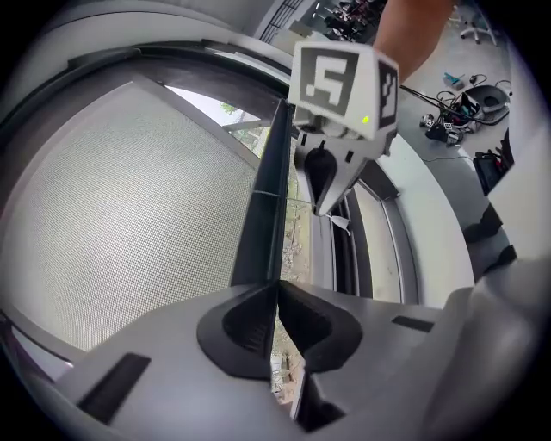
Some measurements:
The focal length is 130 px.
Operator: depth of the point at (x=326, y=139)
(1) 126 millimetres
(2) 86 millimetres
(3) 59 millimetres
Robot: (1)
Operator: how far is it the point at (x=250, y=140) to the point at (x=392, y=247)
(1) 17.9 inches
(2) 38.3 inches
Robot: (2)
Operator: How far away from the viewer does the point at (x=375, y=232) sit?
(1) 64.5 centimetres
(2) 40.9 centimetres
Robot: (1)
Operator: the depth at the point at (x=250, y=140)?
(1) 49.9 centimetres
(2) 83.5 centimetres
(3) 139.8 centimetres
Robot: (1)
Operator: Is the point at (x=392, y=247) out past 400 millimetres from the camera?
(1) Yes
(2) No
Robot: (1)
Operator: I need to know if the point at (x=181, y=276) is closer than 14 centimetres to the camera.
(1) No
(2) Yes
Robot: (1)
